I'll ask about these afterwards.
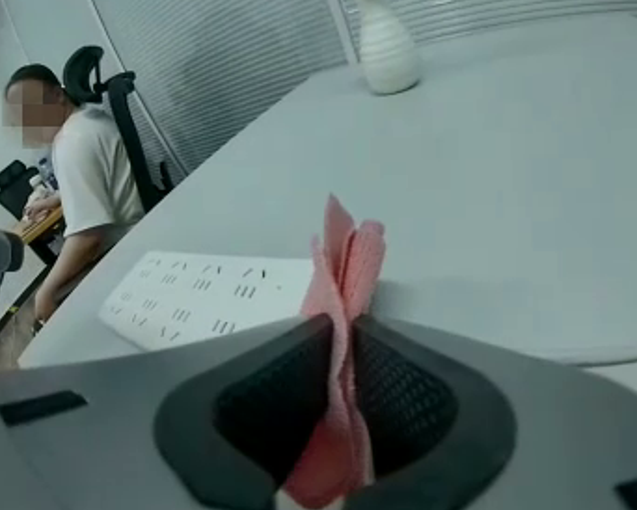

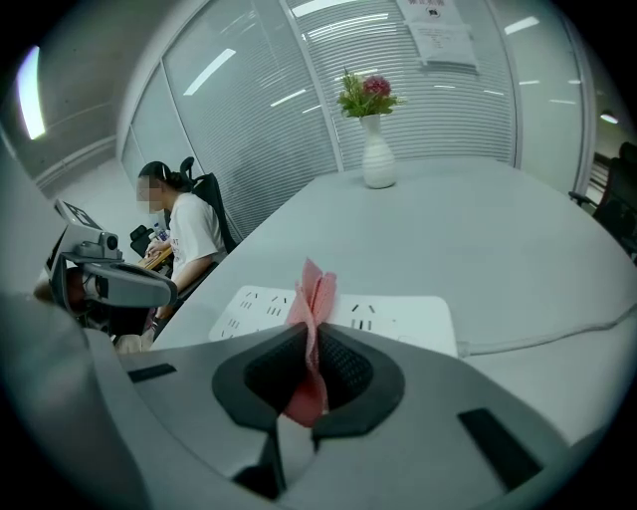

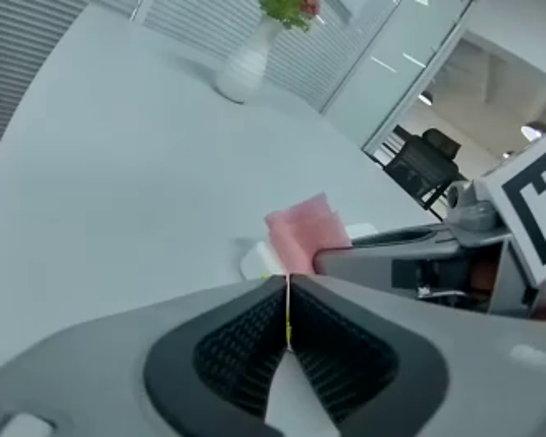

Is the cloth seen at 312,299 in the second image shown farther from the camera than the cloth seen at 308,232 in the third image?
No.

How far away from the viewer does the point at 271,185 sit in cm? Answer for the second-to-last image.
100.7 cm.

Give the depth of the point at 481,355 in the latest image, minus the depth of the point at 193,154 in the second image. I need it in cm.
-95.7 cm.

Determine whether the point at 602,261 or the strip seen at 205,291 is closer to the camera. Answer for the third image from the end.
The point at 602,261.

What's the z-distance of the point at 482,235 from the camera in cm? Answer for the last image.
11.9 cm.

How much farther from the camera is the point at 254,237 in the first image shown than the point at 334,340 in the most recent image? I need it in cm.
18.5 cm.

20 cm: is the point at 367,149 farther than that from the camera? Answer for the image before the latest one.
Yes.

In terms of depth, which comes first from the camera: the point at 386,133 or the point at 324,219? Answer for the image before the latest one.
The point at 324,219.

